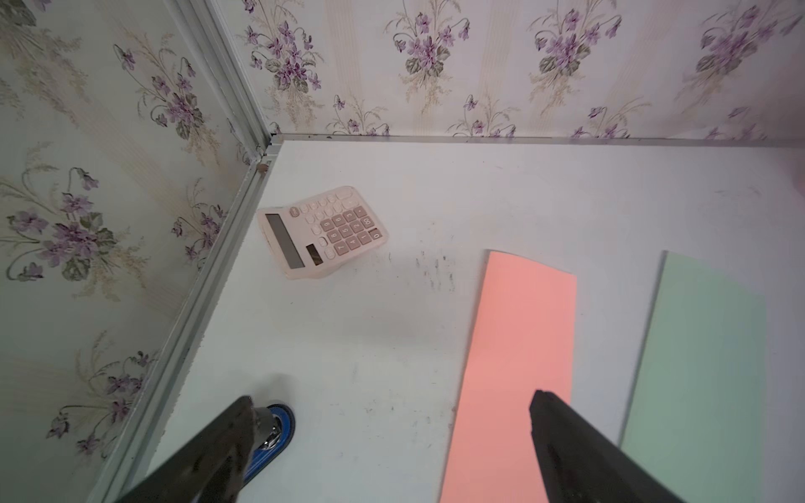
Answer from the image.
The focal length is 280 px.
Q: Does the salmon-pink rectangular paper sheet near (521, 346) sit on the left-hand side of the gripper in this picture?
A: No
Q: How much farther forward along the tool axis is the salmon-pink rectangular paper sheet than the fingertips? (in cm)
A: The salmon-pink rectangular paper sheet lies ahead of the gripper tips, along the gripper axis, by 18.1 cm.
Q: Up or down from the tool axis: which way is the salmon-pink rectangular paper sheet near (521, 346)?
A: For pointing at the salmon-pink rectangular paper sheet near (521, 346), the required vertical shift in the gripper's frame is down.
